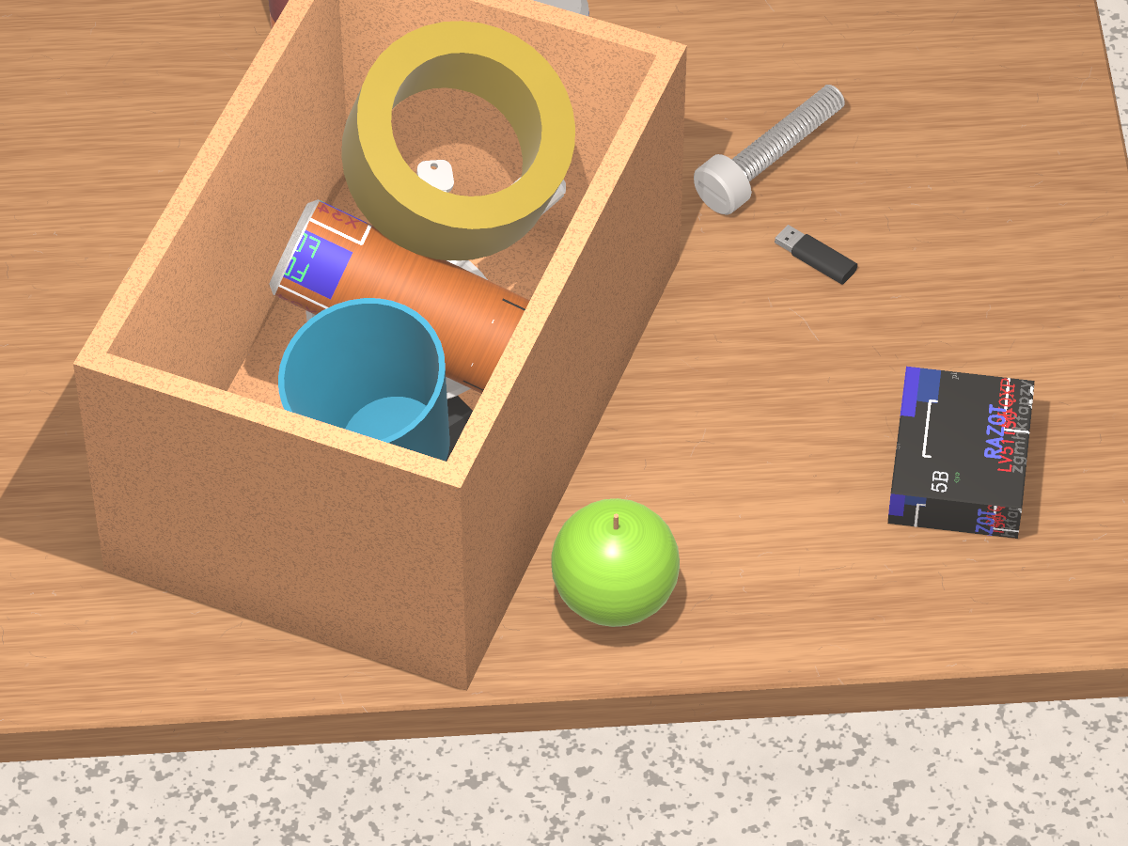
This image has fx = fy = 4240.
(1) What's the range from the camera to the cup at column 370, row 374 in m? Digits only.
Solution: 2.12
(2) If I'm looking through this camera, how far away is the can at column 389, row 271 in m? Digits only.
Solution: 2.11
(3) What's the camera depth reading for the spot at column 1000, row 404 in m? Digits only.
Solution: 2.19
(4) depth from camera for the USB stick at column 816, row 254
I need it in m. Digits only.
Solution: 2.27
(5) Q: distance between the cup at column 370, row 374 and the spot at column 270, row 229 in m? Digits only.
Solution: 0.13
(6) How far does the bolt at column 736, row 173 lie from the point of view of this shot in m? Digits only.
Solution: 2.28
(7) what depth is the spot at column 953, row 732 at
I need it in m. Digits only.
Solution: 3.03
